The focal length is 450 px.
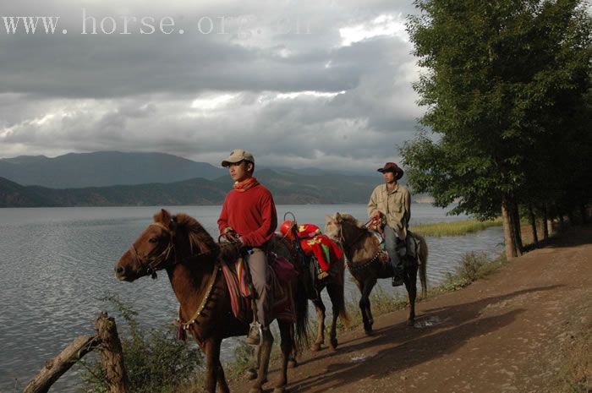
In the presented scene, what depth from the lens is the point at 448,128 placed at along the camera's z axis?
1839cm

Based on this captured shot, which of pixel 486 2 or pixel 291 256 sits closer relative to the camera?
pixel 291 256

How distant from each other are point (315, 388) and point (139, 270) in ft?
11.5

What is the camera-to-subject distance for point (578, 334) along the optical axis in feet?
22.9

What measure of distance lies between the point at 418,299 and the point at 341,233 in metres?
5.21

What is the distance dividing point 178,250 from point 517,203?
1936 cm

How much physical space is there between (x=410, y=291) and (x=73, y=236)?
65149 mm

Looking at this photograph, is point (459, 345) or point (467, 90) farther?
point (467, 90)

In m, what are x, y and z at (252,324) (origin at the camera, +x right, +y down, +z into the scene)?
(-0.60, 1.76, 6.18)

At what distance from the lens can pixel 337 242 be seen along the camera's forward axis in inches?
368

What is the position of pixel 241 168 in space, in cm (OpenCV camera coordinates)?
(-78, -40, 641)

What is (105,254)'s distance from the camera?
42156 millimetres

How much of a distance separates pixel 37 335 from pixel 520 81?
70.0 feet

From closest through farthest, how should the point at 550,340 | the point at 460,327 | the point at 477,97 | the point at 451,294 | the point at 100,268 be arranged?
the point at 550,340
the point at 460,327
the point at 451,294
the point at 477,97
the point at 100,268

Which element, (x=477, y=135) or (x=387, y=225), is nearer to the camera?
(x=387, y=225)

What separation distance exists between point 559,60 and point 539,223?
21.7m

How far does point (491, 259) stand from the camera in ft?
85.6

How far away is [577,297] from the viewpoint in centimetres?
958

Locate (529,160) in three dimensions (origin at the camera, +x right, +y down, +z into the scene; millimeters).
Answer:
(9727, -1513, 18625)

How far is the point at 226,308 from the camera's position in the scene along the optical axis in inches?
237

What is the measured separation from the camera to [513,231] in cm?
2030

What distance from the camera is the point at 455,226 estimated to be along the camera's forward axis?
178ft

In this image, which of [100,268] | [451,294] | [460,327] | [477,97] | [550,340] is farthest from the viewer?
[100,268]
